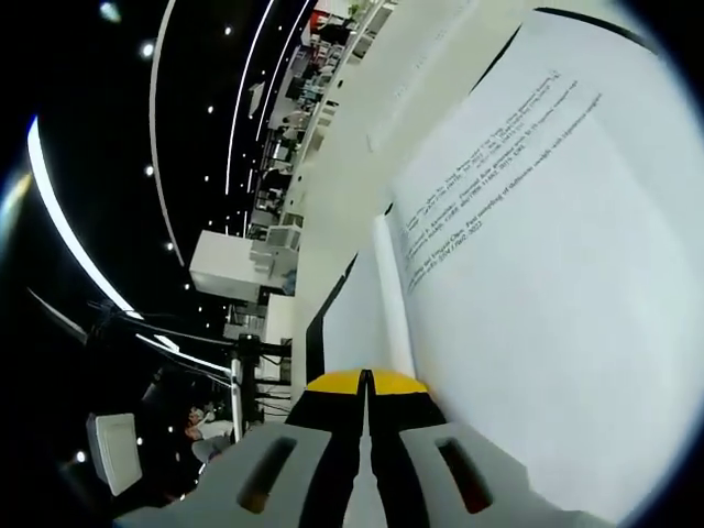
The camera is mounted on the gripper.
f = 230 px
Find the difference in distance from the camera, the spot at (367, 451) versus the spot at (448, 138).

Something like 0.025 m.

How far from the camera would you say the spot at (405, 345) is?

Approximately 0.112 m.

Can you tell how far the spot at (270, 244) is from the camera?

It's roughly 3.294 m from the lens.

